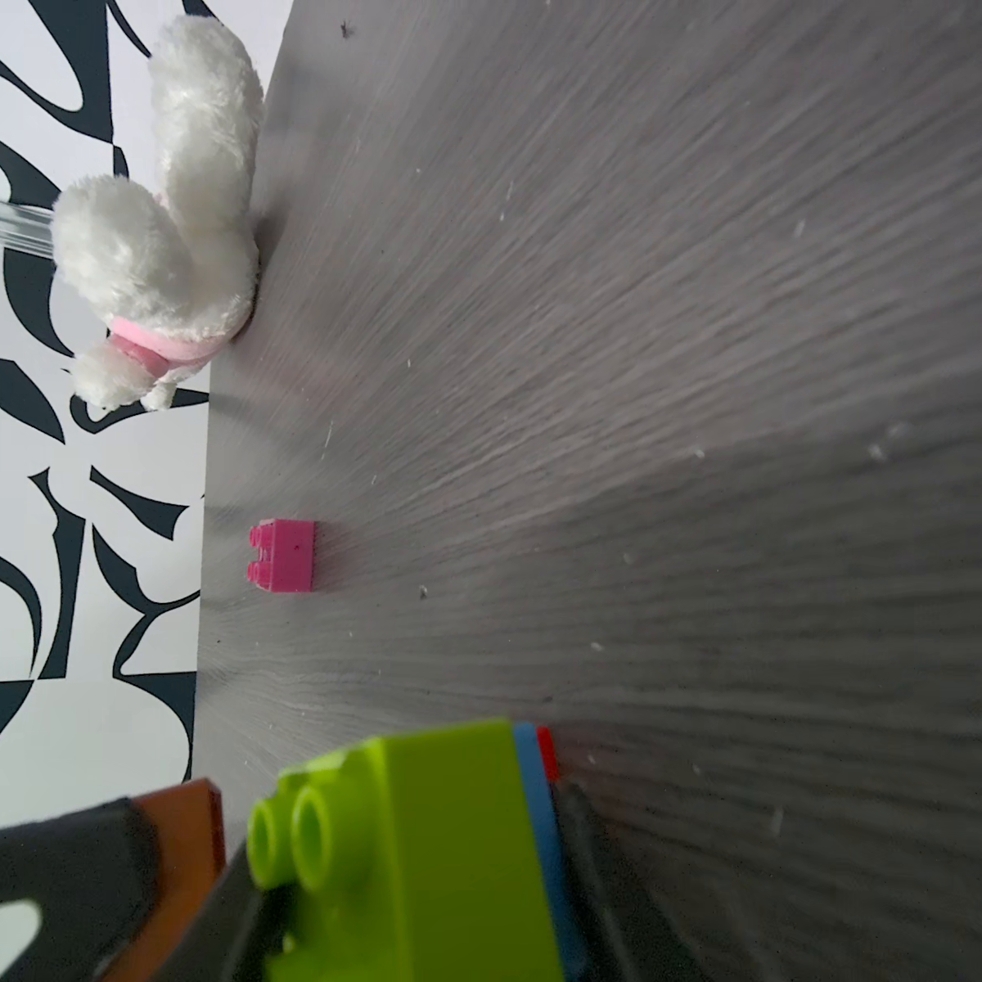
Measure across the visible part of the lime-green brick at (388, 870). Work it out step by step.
Real size ≈ 3.0 cm
Endpoints: (295, 885), (534, 849)
Size in the image = sqrt((534 - 295)^2 + (885 - 849)^2) = 242 px
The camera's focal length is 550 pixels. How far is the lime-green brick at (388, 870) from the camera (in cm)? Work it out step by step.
Depth = focal length * real size / size in the image = 550 * 3.0 / 242 = 6.8 cm
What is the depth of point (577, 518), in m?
0.110
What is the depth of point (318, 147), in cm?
31.3
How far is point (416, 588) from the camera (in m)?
0.168
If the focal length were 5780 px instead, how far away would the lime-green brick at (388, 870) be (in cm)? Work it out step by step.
Depth = focal length * real size / size in the image = 5780 * 3.0 / 242 = 71.7 cm
